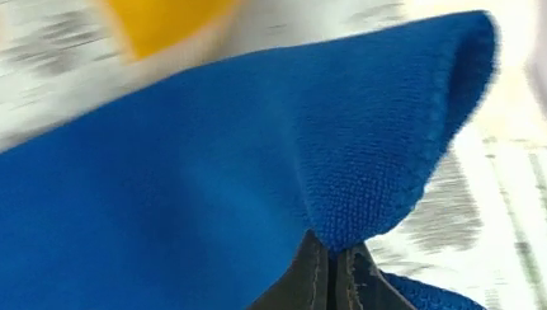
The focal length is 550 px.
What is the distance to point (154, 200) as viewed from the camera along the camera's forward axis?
11.20 inches

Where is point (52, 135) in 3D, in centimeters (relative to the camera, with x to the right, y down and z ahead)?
(-10.6, -0.9, 28.0)

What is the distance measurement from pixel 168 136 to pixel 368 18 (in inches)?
4.67

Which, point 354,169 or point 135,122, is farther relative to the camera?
point 135,122

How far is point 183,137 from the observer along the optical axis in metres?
0.279

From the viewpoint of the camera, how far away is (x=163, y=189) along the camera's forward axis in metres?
0.284

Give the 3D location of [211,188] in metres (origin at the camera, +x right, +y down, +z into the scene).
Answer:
(-0.030, 0.017, 0.281)

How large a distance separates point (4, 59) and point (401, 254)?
22.7 cm

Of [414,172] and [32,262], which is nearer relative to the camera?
[414,172]

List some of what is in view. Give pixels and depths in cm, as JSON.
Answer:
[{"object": "blue towel", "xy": [175, 181], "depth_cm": 28.3}]

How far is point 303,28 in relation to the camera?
0.929ft

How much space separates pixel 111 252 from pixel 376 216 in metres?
0.200

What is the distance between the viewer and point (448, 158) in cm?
30.2

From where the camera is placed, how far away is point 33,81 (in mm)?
278

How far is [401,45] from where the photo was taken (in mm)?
138

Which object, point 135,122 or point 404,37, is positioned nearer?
point 404,37

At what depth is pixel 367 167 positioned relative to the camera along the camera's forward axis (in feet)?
0.405

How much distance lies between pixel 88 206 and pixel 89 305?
0.168 feet
